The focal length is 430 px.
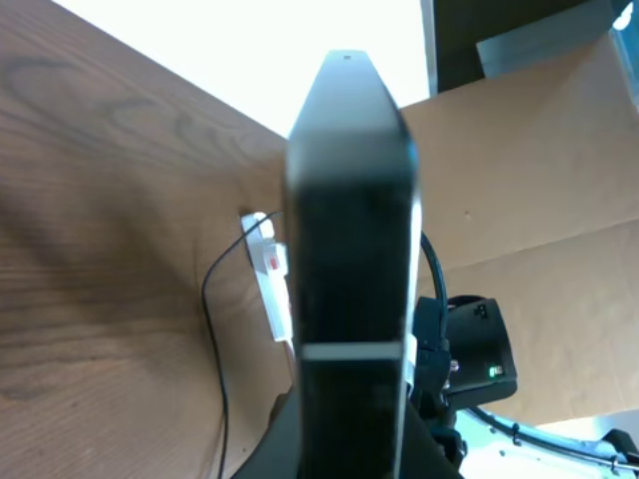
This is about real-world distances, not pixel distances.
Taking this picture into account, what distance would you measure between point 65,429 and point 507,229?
0.903 m

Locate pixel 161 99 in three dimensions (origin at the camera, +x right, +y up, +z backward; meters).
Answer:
(-0.206, 0.185, -0.590)

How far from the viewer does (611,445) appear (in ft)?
1.198

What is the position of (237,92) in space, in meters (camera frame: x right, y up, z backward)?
(-0.140, 0.256, -0.768)

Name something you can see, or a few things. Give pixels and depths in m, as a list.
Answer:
- phone (349,228): 0.049 m

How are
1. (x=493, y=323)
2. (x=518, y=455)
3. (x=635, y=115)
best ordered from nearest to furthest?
(x=493, y=323) → (x=518, y=455) → (x=635, y=115)

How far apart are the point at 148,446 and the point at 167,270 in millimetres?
179

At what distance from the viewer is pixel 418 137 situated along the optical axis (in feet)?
3.396

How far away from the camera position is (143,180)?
1.645 feet

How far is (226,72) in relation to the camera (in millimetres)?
689

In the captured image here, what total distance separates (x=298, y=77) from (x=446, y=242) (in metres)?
0.504

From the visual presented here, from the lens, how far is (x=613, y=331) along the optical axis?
2.965 feet

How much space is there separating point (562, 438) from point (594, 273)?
698mm

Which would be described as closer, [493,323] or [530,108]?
[493,323]

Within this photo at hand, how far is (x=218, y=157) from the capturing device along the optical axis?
703 mm

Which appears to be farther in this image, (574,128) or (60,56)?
(574,128)

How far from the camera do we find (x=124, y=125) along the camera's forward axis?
0.499m

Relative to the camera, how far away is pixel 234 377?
55.8cm
